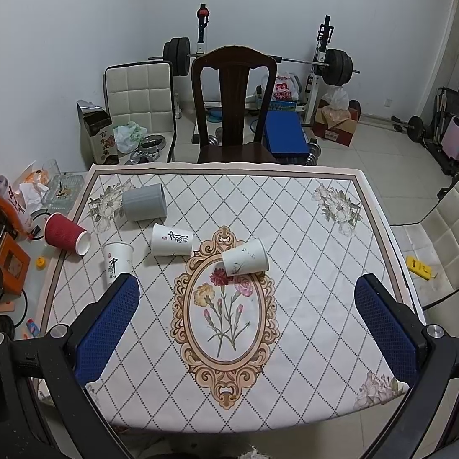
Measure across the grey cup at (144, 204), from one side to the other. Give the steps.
Actual size ~ 8.0 cm
Edges: (141, 187), (147, 219)
Size in the image = sqrt((147 - 141)**2 + (219 - 187)**2) = 33 px
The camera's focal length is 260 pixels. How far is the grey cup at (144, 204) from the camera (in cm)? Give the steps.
Depth = focal length * actual size / size in the image = 260 * 8.0 / 33 = 63.0 cm
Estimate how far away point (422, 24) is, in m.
1.765
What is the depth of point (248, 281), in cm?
55.7
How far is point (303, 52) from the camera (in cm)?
211.2
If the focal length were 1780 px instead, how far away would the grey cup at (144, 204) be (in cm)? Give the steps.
Depth = focal length * actual size / size in the image = 1780 * 8.0 / 33 = 431.5 cm
